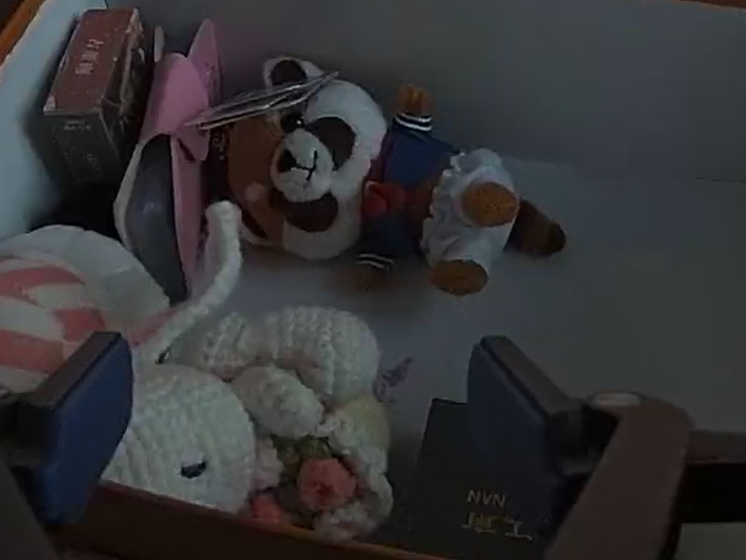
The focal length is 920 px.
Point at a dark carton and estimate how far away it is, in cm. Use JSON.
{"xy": [96, 92], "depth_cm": 33.4}
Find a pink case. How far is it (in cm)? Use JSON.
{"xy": [180, 109], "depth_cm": 33.9}
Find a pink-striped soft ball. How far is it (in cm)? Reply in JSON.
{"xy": [17, 315], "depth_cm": 25.1}
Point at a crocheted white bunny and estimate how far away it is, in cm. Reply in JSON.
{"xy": [197, 419], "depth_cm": 23.8}
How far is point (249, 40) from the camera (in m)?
0.37
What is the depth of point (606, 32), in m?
0.32
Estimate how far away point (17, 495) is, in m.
0.07
